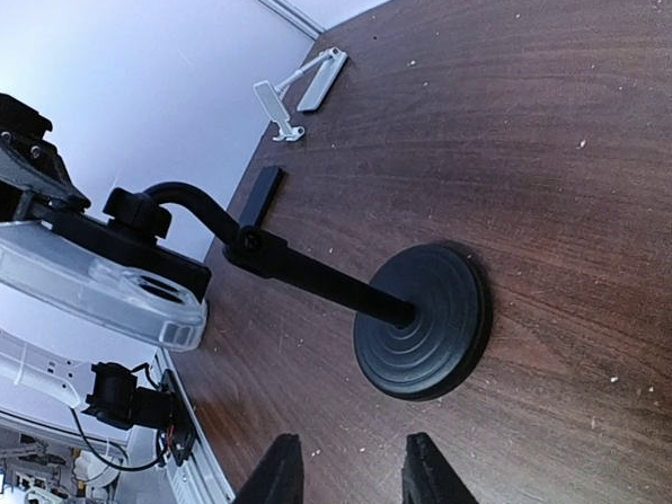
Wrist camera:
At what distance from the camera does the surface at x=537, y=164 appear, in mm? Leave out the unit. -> 236
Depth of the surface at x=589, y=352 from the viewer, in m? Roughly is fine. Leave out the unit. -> 0.17
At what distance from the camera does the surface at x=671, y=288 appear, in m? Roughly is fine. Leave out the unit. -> 0.14
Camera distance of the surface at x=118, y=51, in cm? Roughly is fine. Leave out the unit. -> 56
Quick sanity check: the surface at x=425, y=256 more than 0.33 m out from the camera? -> no
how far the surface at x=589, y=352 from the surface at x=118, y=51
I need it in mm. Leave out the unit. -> 782
